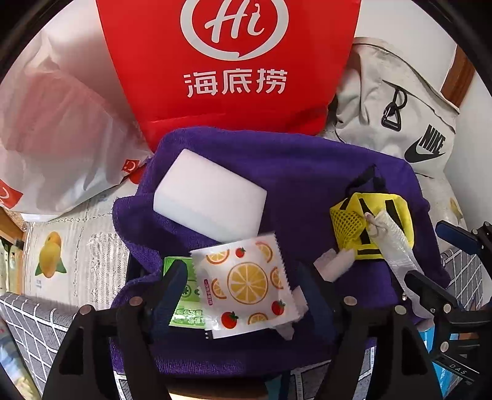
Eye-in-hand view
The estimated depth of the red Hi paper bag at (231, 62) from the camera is 5.0 in.
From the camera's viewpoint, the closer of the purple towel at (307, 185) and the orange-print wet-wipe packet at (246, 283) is the orange-print wet-wipe packet.
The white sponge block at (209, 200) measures 2.2 in across.
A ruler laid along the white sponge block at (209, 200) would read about 3.2 in.
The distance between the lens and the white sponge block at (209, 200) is 5.5 in.
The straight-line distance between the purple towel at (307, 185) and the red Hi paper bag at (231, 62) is 5.9 in.
